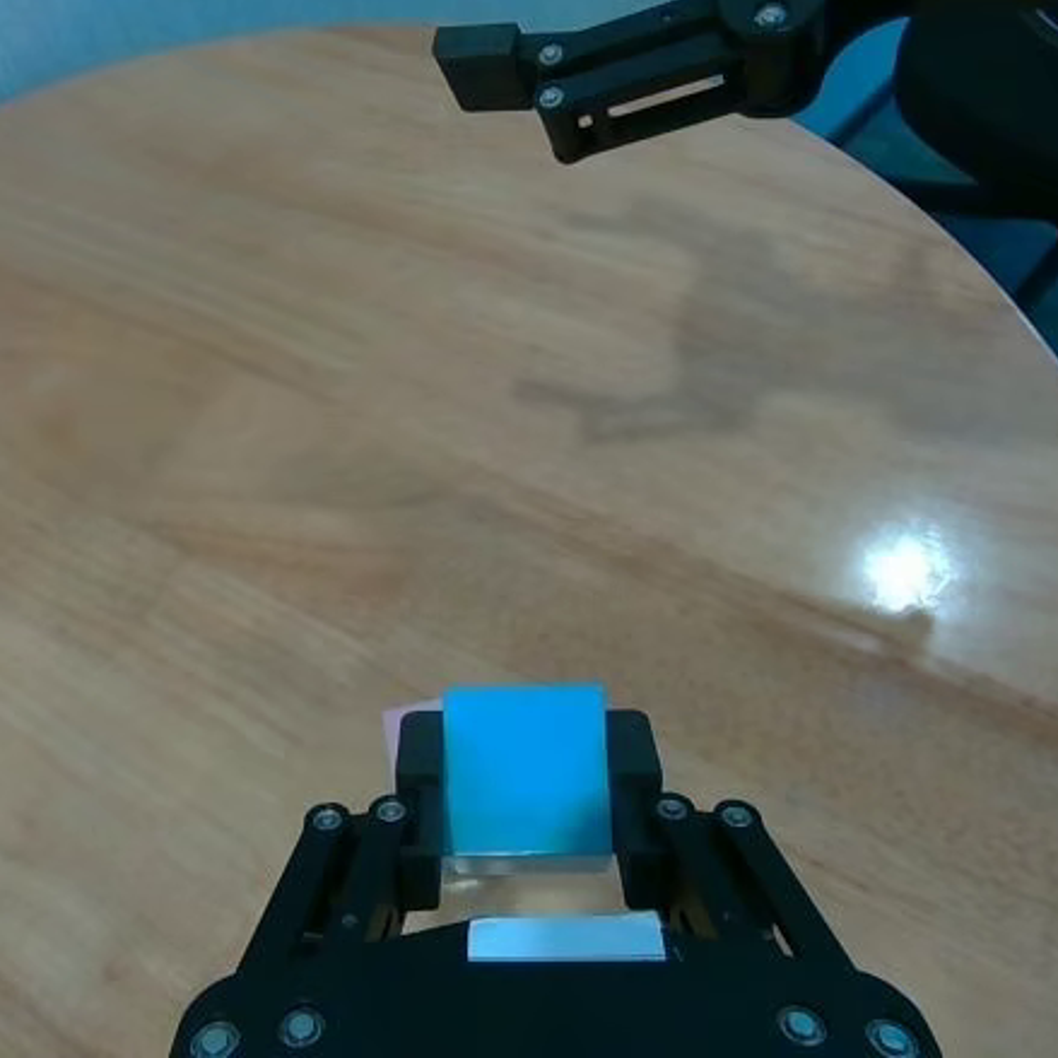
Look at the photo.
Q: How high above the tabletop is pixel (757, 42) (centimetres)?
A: 17.5
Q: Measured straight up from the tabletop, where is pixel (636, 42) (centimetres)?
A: 17.1
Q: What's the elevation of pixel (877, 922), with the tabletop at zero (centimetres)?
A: 0.0
